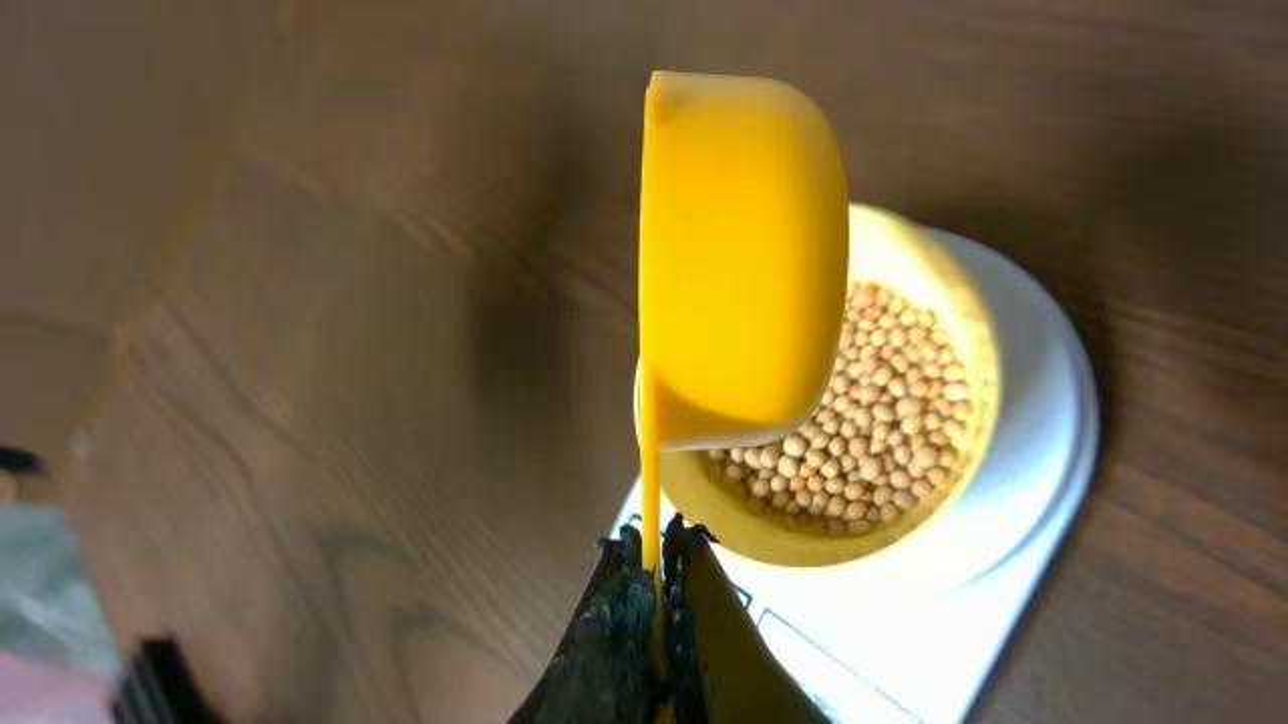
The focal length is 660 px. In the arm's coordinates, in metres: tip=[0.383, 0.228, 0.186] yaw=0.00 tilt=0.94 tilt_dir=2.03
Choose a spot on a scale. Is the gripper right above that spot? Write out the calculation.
Scale: pixel (882, 626)
Going straight down, the gripper lands at: (889, 614)
Gap right in the image ≈ -0.003 m
Gap up in the image ≈ -0.004 m
Image right, in the arm's axes = (cos(yaw), sin(yaw)) = (cos(0.00), sin(0.00)) = (1.000, 0.000)
Image up, in the arm's axes = (-sin(yaw), cos(yaw)) = (0.000, 1.000)
Move = gap right × image right + gap up × image up = -0.003 × (1.000, 0.000) + (-0.004) × (0.000, 1.000) = (-0.003, -0.004) m
Goal = tip + move = (0.383, 0.228) + (-0.003, -0.004) = (0.380, 0.224) m
Length of the move = √((-0.003)² + (-0.004)²) = 0.005 m
Lined up (within 0.02 m)? 0.005 < 0.02, so yes
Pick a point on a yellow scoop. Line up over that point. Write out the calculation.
Yellow scoop: pixel (745, 228)
Going straight down, the gripper lands at: (889, 614)
Gap right in the image ≈ 0.024 m (measured in the arm's xy plane; from this camera angle, the point appears left of the landing spot)
Gap up in the image ≈ 0.049 m
Image right, in the arm's axes = (cos(yaw), sin(yaw)) = (cos(0.00), sin(0.00)) = (1.000, 0.000)
Image up, in the arm's axes = (-sin(yaw), cos(yaw)) = (0.000, 1.000)
Move = gap right × image right + gap up × image up = 0.024 × (1.000, 0.000) + 0.049 × (0.000, 1.000) = (0.024, 0.049) m
Goal = tip + move = (0.383, 0.228) + (0.024, 0.049) = (0.407, 0.277) m
Length of the move = √(0.024² + 0.049²) = 0.055 m
Lined up to begin with (within 0.02 m)? 0.055 ≥ 0.02, so no
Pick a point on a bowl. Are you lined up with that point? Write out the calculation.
Bowl: pixel (900, 260)
Going straight down, the gripper lands at: (889, 614)
Gap right in the image ≈ 0.029 m
Gap up in the image ≈ 0.102 m
Image right, in the arm's axes = (cos(yaw), sin(yaw)) = (cos(0.00), sin(0.00)) = (1.000, 0.000)
Image up, in the arm's axes = (-sin(yaw), cos(yaw)) = (0.000, 1.000)
Move = gap right × image right + gap up × image up = 0.029 × (1.000, 0.000) + 0.102 × (0.000, 1.000) = (0.029, 0.102) m
Goal = tip + move = (0.383, 0.228) + (0.029, 0.102) = (0.412, 0.330) m
Length of the move = √(0.029² + 0.102²) = 0.106 m
Lined up (within 0.02 m)? 0.106 ≥ 0.02, so no
